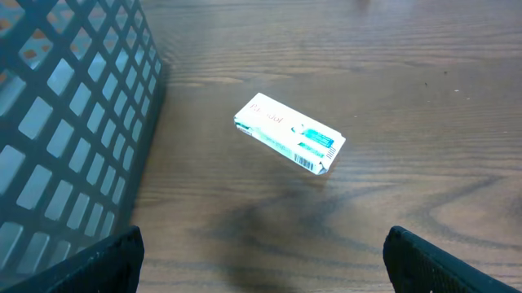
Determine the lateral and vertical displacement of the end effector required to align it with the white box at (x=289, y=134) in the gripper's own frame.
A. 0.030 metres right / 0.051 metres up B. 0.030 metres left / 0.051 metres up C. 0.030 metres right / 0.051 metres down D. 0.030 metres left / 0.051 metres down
C
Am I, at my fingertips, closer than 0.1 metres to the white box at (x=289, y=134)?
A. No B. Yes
A
